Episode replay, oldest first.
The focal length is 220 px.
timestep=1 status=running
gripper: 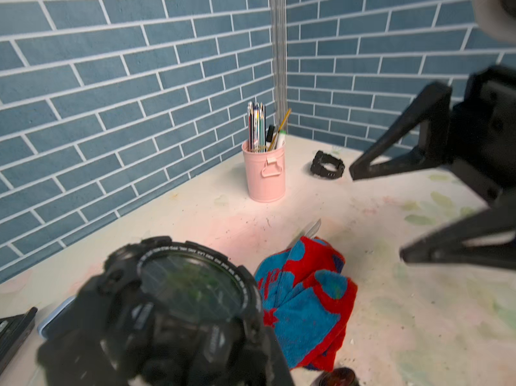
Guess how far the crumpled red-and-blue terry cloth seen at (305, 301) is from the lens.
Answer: 25.3cm.
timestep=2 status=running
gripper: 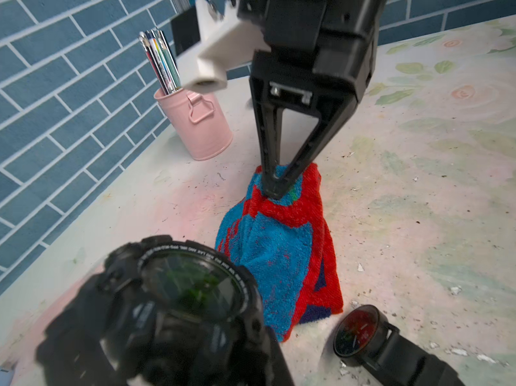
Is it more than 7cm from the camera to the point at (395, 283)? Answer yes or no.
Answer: yes
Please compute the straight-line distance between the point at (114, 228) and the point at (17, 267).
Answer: They're about 22.0cm apart.
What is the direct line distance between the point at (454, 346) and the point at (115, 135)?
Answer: Just about 63.5cm.
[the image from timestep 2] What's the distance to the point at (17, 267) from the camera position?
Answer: Roughly 38.0cm.
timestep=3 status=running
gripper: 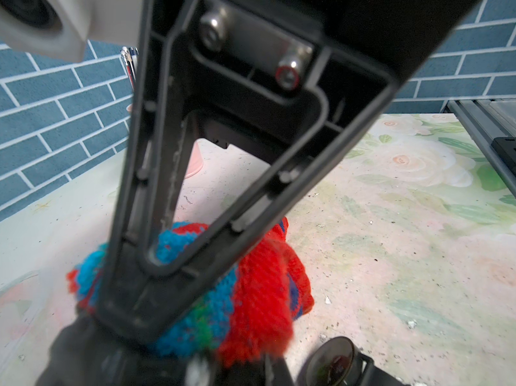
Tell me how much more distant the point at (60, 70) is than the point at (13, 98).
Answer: 5.9cm behind.
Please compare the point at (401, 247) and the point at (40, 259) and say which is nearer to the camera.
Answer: Looks like the point at (401, 247).
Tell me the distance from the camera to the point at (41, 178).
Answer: Roughly 41.5cm from the viewpoint.
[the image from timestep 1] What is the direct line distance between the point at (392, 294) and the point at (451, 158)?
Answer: 21.2cm or so.
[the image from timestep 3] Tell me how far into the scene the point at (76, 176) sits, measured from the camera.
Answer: The camera is 46.9cm from the point at (76, 176).
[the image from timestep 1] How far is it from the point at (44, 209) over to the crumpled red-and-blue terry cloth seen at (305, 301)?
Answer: Just about 53.7cm.
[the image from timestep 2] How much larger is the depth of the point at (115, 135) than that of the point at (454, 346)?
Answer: The point at (115, 135) is 37.8cm farther back.
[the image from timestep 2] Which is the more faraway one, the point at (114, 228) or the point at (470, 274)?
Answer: The point at (114, 228) is further away.
